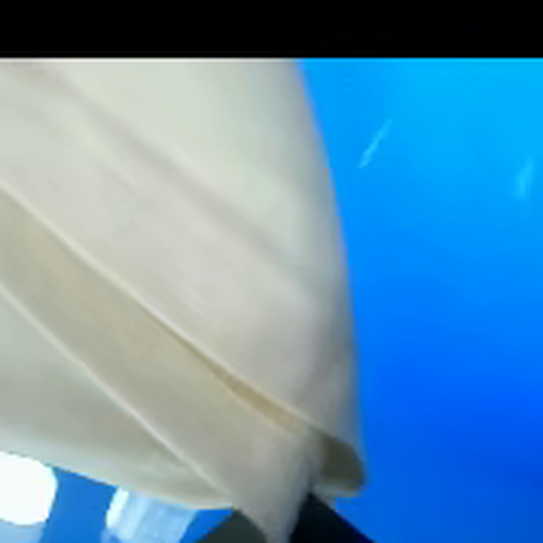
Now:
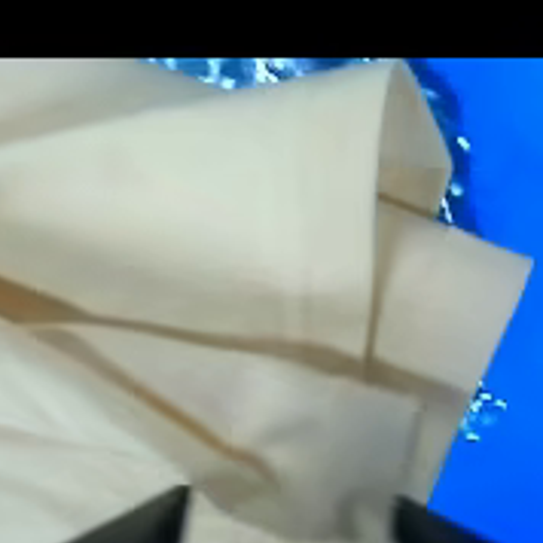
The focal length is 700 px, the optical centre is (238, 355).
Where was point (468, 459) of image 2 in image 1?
out of view
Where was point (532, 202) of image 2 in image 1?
out of view
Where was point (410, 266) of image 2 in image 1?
out of view
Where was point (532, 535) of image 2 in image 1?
out of view
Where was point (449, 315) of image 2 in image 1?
out of view
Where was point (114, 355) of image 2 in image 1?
out of view
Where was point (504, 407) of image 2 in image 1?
out of view
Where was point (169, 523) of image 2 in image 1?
on the gripper
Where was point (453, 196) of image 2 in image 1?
out of view
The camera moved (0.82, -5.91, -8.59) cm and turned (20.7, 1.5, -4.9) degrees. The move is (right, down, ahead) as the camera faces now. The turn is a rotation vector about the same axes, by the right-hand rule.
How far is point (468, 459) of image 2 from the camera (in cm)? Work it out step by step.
Same point in image 1: out of view, so can't triangulate
Depth by eye ≈ 21.2 cm
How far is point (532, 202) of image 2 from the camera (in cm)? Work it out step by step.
Same point in image 1: out of view, so can't triangulate
Depth by eye ≈ 19.0 cm
